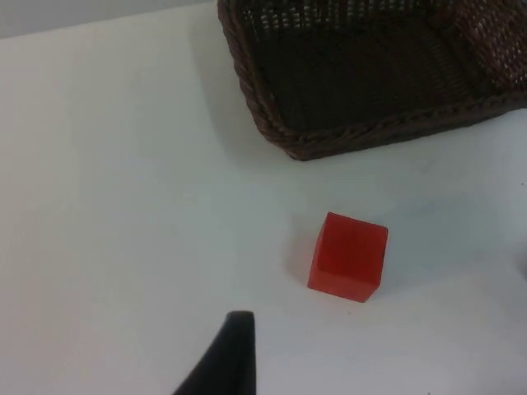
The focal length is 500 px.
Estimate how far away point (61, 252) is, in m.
0.418
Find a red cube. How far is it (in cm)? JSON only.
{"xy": [347, 257], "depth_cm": 37.9}
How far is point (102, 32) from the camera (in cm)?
52.5
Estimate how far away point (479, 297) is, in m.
0.425
